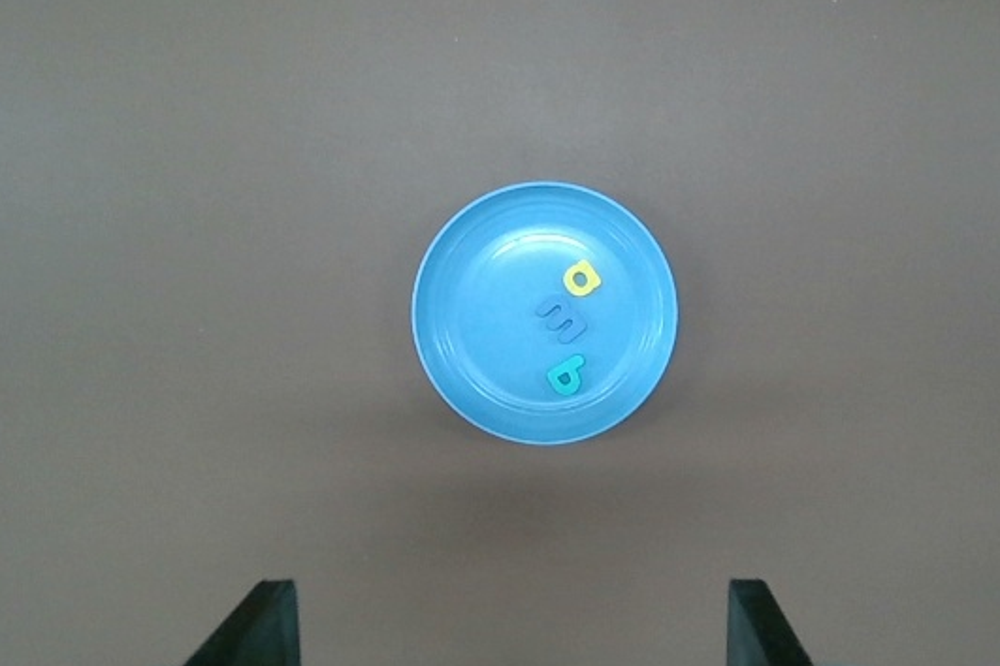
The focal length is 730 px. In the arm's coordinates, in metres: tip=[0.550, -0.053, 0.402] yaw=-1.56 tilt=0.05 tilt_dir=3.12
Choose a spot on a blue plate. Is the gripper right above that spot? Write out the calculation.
Blue plate: at (545, 294)
Going straight down, the gripper lands at: (549, 329)
Offset right in the picture ≈ -0.003 m
Offset up in the picture ≈ 0.027 m
Picture right, in the arm's axes = (cos(yaw), sin(yaw)) = (cos(-1.56), sin(-1.56)) = (0.011, -1.000)
Picture up, in the arm's axes = (-sin(yaw), cos(yaw)) = (1.000, 0.011)
Move = offset right × picture right + offset up × picture up = -0.003 × (0.011, -1.000) + 0.027 × (1.000, 0.011) = (0.027, 0.003) m
New position = tip + move = (0.550, -0.053) + (0.027, 0.003) = (0.577, -0.050) m
Length of the move = √(0.027² + 0.003²) = 0.027 m
Lined up (within 0.02 m)? 0.027 ≥ 0.02, so no
